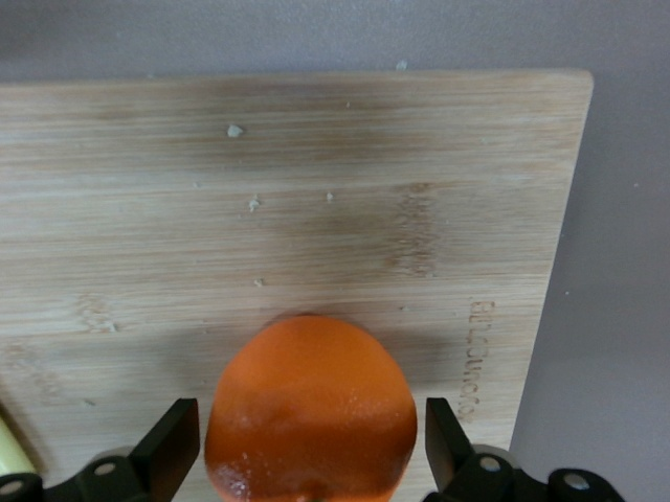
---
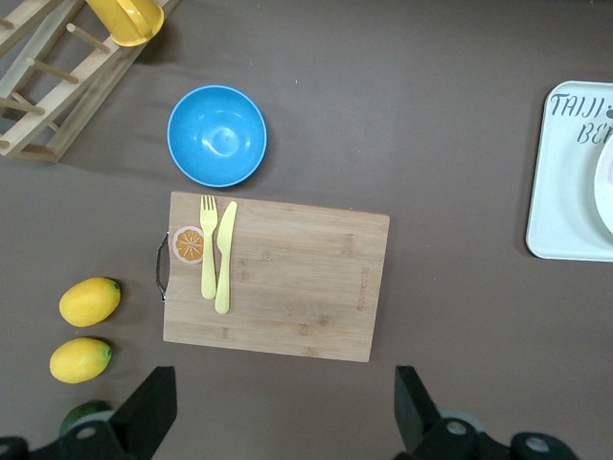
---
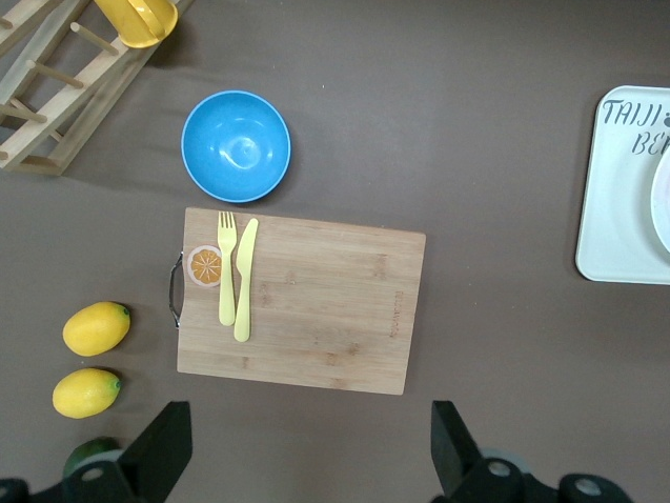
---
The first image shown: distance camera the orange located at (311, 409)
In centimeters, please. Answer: 12
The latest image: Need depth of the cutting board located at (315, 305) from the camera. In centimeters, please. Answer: 57
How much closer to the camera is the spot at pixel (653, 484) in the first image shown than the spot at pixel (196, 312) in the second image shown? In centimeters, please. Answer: 33
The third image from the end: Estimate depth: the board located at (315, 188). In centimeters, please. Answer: 14
